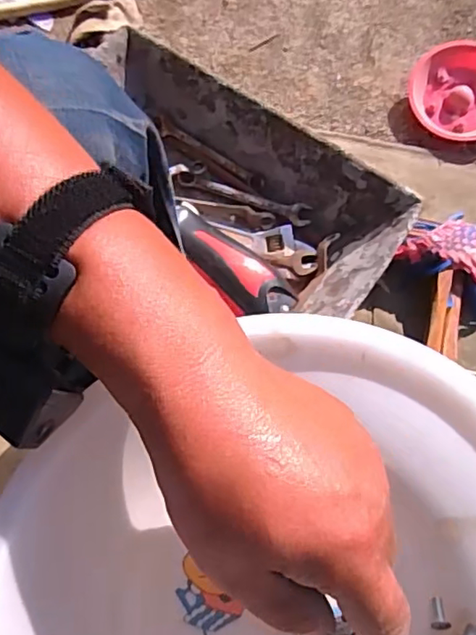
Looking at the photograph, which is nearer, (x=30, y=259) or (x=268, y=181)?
(x=30, y=259)

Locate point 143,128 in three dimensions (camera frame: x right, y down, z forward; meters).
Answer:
(-0.057, -0.114, 0.351)

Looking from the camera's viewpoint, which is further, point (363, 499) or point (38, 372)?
point (38, 372)

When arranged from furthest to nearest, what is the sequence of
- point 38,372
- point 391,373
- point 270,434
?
1. point 391,373
2. point 38,372
3. point 270,434

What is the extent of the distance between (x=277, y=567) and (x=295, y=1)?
98.1 centimetres

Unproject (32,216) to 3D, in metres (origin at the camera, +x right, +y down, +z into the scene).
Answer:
(-0.076, -0.037, 0.215)

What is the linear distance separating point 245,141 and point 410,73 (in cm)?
31.4

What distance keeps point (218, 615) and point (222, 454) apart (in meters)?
0.135

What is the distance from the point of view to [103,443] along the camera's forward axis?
29.4 centimetres

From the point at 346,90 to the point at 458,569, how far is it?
79.4cm

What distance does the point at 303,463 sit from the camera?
0.671 ft

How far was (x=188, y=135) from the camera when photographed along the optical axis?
0.831 m

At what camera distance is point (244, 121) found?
77.1 centimetres

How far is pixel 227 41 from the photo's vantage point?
3.094 feet

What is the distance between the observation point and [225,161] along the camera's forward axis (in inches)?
32.10

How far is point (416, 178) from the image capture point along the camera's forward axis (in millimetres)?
834

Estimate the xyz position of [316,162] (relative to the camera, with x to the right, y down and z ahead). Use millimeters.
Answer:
(102, -200, 741)

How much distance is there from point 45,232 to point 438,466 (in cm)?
21.6

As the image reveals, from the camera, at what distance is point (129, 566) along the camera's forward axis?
0.304 m

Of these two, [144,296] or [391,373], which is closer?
[144,296]

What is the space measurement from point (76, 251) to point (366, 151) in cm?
72.3

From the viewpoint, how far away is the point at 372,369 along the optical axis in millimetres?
282

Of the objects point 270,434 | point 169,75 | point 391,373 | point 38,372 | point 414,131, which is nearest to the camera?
point 270,434
